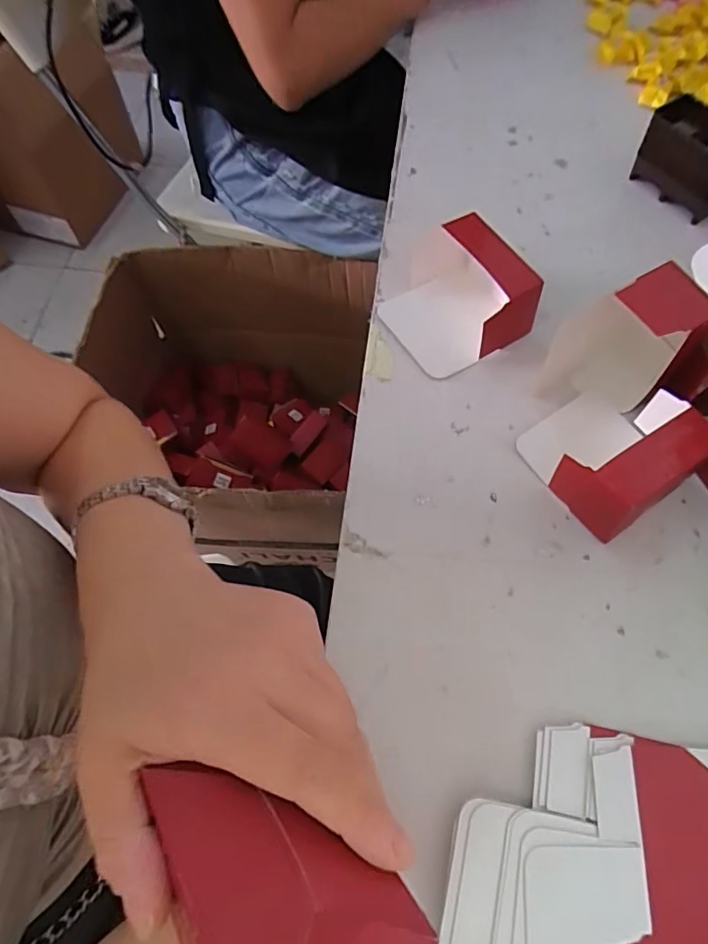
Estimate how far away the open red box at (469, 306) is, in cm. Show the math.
Edge pixels: (515, 251), (410, 357)
Real size ≈ 12.3 cm
Apparent size = √((515 - 410)² + (357 - 251)²) = 149 px
Focal length ≈ 520 px
Depth = focal length × real size / apparent size = 520 × 12.3 / 149 = 42.9 cm
